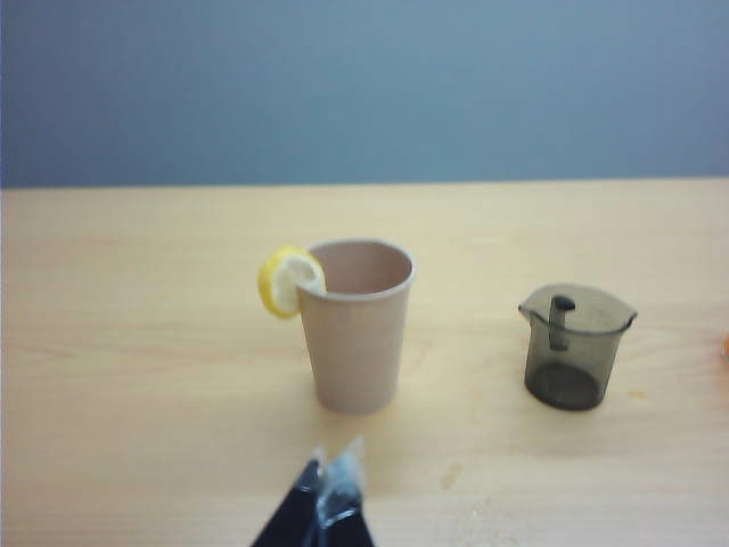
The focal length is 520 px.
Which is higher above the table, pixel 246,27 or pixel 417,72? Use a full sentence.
Of pixel 246,27 and pixel 417,72, pixel 246,27 is higher.
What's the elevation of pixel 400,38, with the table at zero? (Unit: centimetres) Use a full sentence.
Pixel 400,38 is 18.2 cm above the table.
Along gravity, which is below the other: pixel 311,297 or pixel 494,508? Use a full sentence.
Of pixel 311,297 and pixel 494,508, pixel 494,508 is lower.
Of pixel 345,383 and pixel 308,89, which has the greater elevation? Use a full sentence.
The one that's higher is pixel 308,89.
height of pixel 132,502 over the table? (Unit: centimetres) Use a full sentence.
Measured up from the table, pixel 132,502 is at 0.0 cm.
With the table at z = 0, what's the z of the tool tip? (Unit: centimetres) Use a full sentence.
To bring its tips level with the table, the hand must descend 15.3 cm.
